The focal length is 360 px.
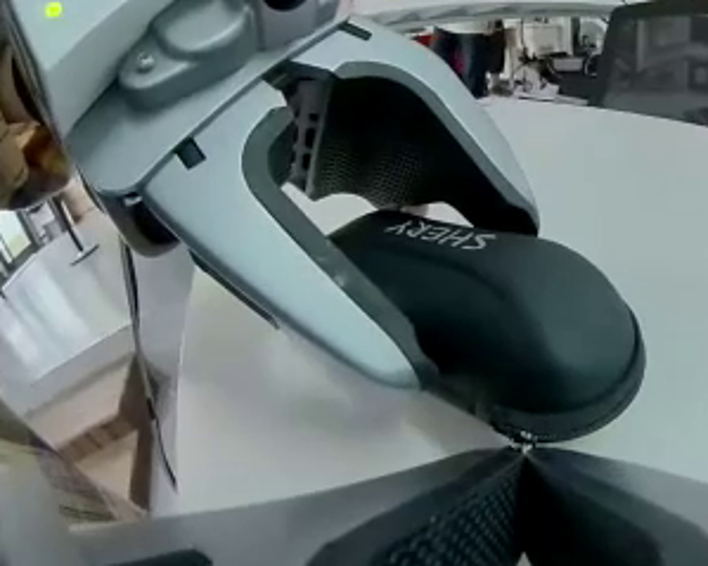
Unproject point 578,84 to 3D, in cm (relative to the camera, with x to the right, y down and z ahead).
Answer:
(66.6, -67.0, 90.0)

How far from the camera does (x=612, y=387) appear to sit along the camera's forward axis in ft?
0.25

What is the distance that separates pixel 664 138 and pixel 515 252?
0.40 m

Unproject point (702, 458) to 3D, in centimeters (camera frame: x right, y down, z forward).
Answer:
(11.6, 6.8, 7.8)

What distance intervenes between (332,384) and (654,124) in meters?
0.51

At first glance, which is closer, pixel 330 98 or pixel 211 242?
pixel 211 242

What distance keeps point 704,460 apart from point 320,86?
19.6 centimetres

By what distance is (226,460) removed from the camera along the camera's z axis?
17.3 centimetres

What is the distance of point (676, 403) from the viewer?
98 millimetres

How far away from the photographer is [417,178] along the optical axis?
0.512 feet

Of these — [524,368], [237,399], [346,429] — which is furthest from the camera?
[237,399]

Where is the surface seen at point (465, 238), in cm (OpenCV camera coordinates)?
(3.9, -1.6, 12.5)

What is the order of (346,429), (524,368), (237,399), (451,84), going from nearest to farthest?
(524,368) < (451,84) < (346,429) < (237,399)

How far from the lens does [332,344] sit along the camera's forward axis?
3.82 inches

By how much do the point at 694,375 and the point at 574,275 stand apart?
0.09 meters

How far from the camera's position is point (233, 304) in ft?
0.95

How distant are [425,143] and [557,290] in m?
0.08

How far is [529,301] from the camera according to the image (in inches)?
3.64

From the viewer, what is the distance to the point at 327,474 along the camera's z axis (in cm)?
14.7

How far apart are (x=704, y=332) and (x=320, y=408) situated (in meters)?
0.19

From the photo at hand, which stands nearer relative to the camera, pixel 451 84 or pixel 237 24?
pixel 237 24

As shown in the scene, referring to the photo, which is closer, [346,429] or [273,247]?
[273,247]

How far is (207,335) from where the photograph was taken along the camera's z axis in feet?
0.88
